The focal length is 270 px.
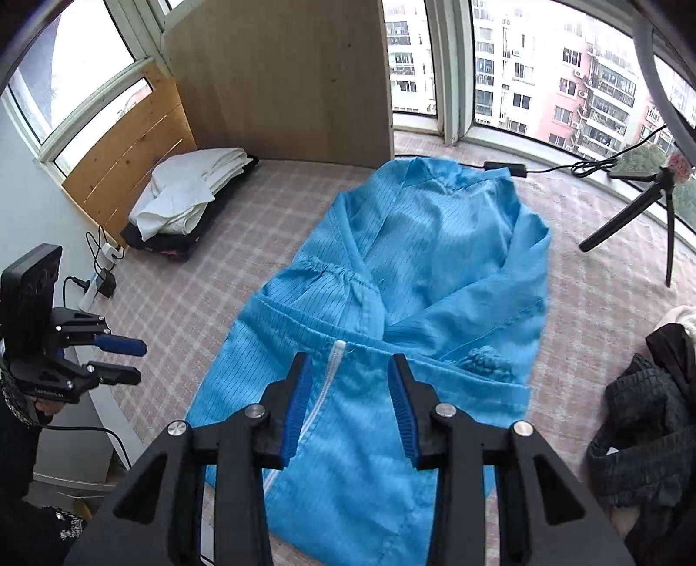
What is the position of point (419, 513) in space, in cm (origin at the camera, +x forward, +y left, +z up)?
(16.0, -5.9, -18.4)

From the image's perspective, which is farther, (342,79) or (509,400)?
(342,79)

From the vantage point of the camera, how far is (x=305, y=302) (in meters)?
0.261

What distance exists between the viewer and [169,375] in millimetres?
310

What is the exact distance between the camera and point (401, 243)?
11.87 inches

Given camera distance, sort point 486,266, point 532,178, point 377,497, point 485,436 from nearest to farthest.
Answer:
1. point 485,436
2. point 377,497
3. point 486,266
4. point 532,178

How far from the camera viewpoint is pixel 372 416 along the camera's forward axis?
206 mm

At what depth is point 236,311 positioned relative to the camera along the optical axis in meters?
0.333

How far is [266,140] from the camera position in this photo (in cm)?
45.4

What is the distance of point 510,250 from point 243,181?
476 millimetres

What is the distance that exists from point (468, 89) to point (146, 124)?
727 millimetres

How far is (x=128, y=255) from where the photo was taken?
19.21 inches

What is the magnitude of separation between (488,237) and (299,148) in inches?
14.16

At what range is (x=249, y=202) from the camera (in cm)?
43.6

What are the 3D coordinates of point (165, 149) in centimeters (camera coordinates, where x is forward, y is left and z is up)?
(51.2, 47.9, 37.1)

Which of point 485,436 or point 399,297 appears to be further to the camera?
point 399,297

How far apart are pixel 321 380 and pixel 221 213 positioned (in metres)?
0.375

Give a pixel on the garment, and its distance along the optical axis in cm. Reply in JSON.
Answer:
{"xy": [435, 261], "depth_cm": 27.6}
